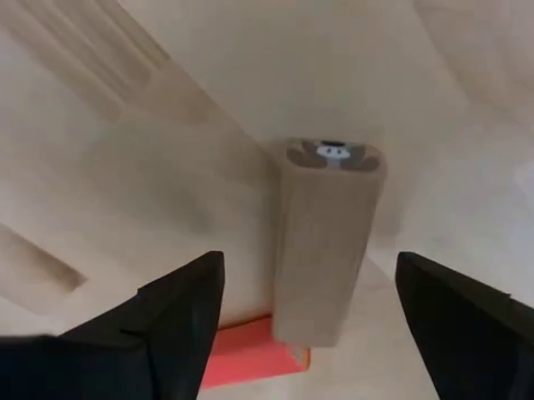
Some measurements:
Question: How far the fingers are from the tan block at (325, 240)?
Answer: That's about 0.013 metres.

